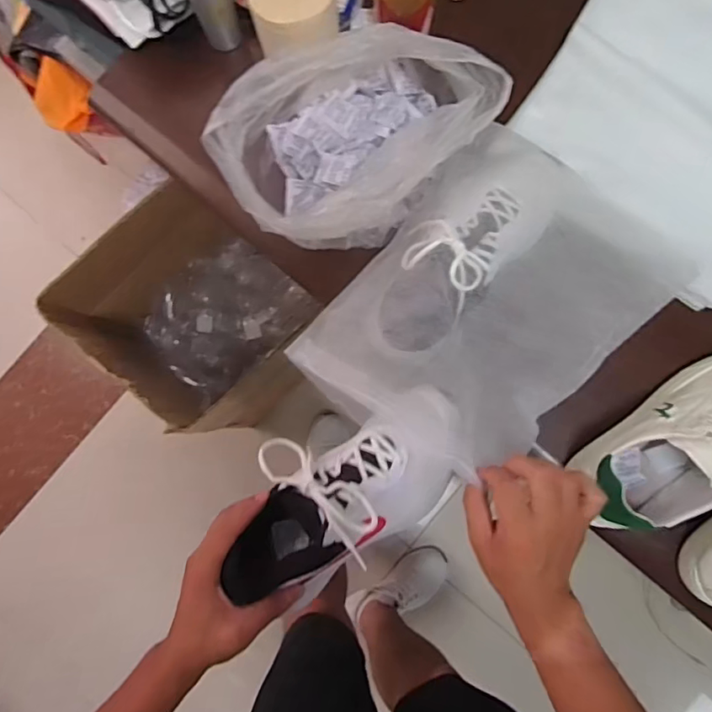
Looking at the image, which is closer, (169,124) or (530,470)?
(530,470)

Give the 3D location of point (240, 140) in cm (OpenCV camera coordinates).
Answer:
(-11.9, -22.2, 56.0)

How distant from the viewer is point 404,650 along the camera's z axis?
1.052 m

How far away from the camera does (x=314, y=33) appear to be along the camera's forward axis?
1.785 ft

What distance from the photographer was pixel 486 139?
0.641 meters

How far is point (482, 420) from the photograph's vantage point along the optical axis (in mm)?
526

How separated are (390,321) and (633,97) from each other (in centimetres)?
39.3

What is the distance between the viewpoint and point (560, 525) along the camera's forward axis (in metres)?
0.447

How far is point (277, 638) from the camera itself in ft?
2.958

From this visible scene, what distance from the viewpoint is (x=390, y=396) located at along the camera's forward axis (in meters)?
0.509

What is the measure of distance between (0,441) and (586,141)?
5.092ft

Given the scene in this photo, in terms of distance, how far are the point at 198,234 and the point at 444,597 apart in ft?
3.475

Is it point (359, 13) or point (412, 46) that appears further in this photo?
point (359, 13)

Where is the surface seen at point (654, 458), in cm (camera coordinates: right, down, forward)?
(33.3, 11.4, 60.5)

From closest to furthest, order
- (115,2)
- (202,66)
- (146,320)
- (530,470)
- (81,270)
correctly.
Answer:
1. (530,470)
2. (115,2)
3. (202,66)
4. (81,270)
5. (146,320)

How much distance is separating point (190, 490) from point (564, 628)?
48.82 inches

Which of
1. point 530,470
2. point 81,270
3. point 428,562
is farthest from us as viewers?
point 428,562

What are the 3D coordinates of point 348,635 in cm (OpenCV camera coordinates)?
(-1.1, 43.9, 85.0)

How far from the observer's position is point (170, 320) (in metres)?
1.155

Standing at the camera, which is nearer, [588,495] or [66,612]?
[588,495]

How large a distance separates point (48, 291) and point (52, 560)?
38.18 inches

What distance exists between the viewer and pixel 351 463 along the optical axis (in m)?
0.492

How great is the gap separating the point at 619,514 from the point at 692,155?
40.9 centimetres
